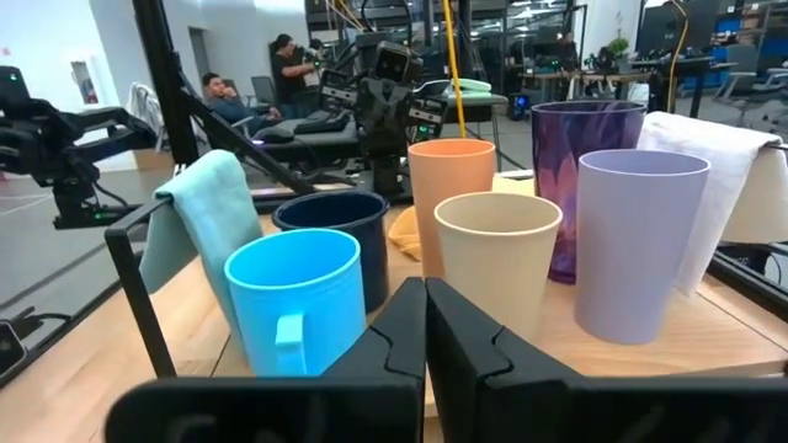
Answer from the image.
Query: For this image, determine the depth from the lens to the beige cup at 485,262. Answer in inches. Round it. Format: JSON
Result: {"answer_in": 10}
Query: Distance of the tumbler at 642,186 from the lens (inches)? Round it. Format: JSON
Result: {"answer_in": 10}
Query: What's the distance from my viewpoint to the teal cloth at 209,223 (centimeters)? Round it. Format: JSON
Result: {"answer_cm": 29}
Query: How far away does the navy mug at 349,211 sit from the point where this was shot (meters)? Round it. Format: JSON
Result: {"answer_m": 0.39}
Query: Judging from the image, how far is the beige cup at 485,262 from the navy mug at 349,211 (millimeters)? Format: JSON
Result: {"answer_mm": 182}
